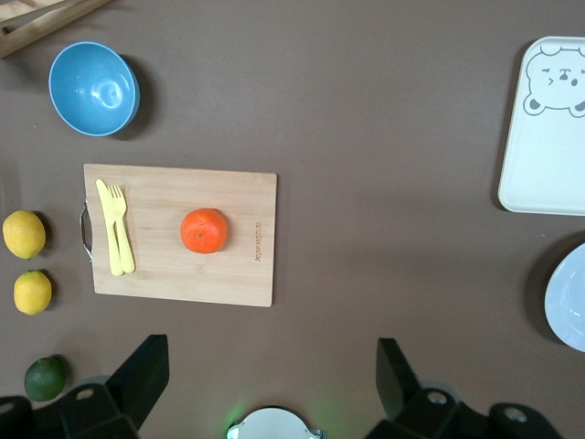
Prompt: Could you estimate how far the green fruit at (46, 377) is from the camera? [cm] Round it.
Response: 66

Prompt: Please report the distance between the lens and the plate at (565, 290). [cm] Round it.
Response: 60

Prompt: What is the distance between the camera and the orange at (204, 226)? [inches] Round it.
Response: 22

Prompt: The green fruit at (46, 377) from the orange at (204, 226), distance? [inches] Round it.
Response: 18

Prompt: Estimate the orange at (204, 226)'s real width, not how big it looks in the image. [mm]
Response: 74

